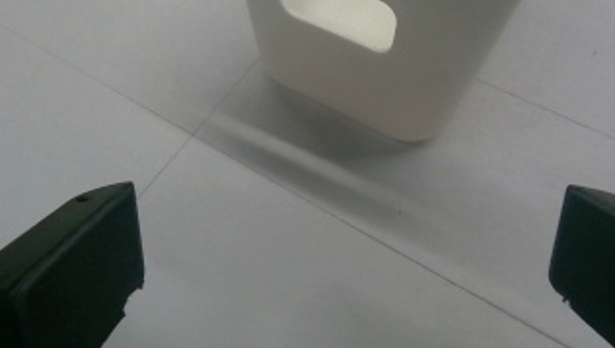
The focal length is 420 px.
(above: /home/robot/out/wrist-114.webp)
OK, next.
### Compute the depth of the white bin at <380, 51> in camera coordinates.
Depth: 13.4 centimetres.

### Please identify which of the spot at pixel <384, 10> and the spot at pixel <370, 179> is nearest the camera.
The spot at pixel <370, 179> is closer to the camera.

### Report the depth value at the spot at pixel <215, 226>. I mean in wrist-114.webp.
Looks like 16.8 centimetres.

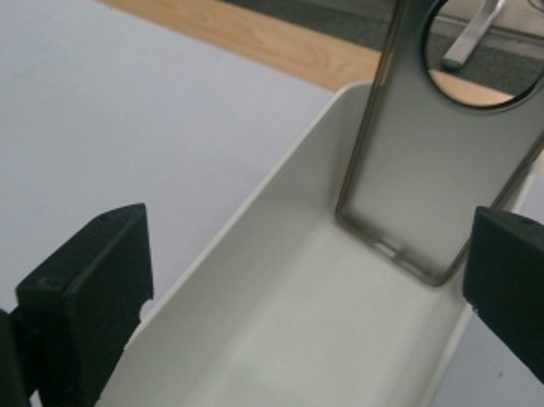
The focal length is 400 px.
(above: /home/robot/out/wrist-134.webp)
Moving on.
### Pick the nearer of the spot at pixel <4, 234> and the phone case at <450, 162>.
The phone case at <450, 162> is in front.

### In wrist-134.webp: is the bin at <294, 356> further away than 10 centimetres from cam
yep

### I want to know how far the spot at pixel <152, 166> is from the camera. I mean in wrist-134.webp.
The spot at pixel <152, 166> sits about 31.7 centimetres away.

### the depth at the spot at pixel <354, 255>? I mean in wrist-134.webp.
25.5 centimetres.

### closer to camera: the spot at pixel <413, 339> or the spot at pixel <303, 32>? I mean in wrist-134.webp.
The spot at pixel <413, 339>, it seems.

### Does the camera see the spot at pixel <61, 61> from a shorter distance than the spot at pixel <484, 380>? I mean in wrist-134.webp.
nope

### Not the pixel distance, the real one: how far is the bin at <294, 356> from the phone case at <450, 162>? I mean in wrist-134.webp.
approx 13.3 centimetres

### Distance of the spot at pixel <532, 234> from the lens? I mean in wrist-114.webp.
About 16.5 centimetres.

